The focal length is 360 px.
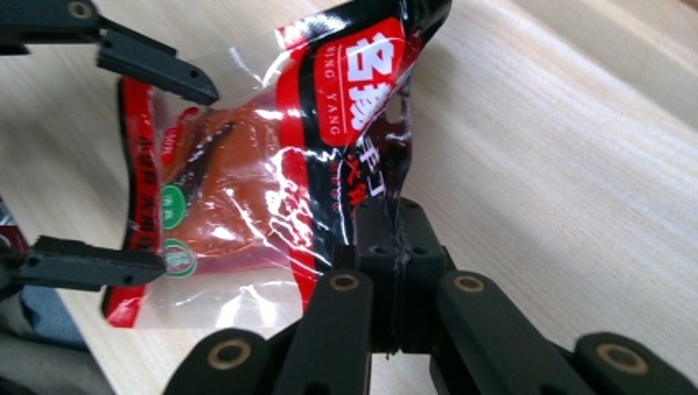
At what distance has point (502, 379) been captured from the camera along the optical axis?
4.7 cm

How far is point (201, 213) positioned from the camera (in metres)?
0.131

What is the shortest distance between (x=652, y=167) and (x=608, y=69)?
0.112 ft

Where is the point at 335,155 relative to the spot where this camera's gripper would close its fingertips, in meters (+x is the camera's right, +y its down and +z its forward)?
(-0.013, -0.021, 0.008)

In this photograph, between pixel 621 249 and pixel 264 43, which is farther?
pixel 264 43

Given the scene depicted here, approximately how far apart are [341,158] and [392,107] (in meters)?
0.022

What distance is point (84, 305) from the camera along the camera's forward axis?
0.572 ft

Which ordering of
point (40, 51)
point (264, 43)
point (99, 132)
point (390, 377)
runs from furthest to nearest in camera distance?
1. point (40, 51)
2. point (99, 132)
3. point (264, 43)
4. point (390, 377)

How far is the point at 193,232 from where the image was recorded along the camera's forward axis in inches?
5.13

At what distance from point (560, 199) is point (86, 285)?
0.532 feet

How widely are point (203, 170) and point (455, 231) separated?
0.094 meters

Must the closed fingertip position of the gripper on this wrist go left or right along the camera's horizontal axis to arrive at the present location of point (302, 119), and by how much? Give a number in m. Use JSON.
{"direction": "left", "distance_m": 0.025}

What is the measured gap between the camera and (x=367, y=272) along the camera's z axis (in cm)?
7.6

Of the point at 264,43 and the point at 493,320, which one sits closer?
the point at 493,320

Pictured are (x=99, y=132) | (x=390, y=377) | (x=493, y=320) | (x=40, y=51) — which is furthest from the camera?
(x=40, y=51)

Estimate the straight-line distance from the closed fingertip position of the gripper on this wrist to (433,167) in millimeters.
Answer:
33

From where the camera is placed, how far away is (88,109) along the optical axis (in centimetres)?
18.9

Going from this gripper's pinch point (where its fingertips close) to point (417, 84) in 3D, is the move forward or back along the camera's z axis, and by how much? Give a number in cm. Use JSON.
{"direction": "forward", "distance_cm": 2.3}

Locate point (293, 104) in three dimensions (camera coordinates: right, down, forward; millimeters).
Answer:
(-19, -33, 127)

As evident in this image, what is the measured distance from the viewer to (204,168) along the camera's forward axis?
0.132 metres

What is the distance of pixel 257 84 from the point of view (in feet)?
0.516

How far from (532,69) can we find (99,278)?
0.166 m

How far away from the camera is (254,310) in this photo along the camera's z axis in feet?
0.421

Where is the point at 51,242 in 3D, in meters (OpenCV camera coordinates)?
(-0.101, 0.016, 0.121)

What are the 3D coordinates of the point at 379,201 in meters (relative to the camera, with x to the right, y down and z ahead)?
(0.009, 0.001, 0.104)

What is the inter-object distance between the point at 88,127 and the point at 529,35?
212 millimetres
